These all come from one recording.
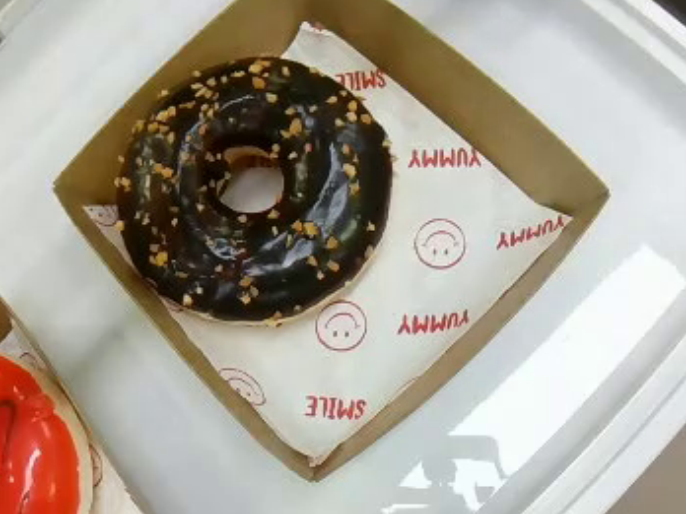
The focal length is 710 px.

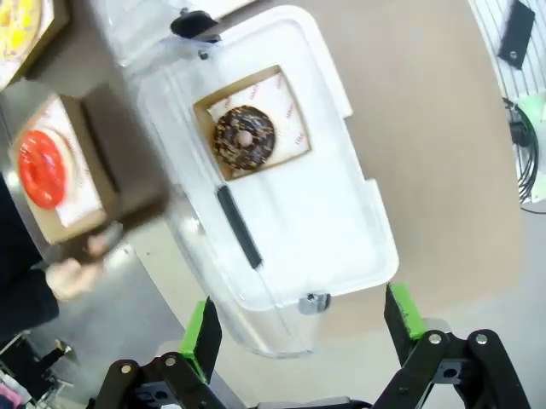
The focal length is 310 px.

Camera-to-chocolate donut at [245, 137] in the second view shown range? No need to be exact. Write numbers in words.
four hundred twenty-six millimetres
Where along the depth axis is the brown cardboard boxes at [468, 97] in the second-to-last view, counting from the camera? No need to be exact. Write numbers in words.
two hundred forty-nine millimetres
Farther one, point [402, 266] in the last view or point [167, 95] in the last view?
point [402, 266] in the last view
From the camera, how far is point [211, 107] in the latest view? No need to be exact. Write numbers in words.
four hundred nineteen millimetres
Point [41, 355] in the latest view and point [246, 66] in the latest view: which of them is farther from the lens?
point [41, 355] in the latest view
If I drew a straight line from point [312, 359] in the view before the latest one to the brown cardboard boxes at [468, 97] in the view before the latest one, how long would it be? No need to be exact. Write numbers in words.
one hundred seven millimetres
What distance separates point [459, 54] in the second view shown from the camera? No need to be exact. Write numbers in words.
three hundred sixty-nine millimetres
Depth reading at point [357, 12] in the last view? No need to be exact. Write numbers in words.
three hundred sixty-six millimetres
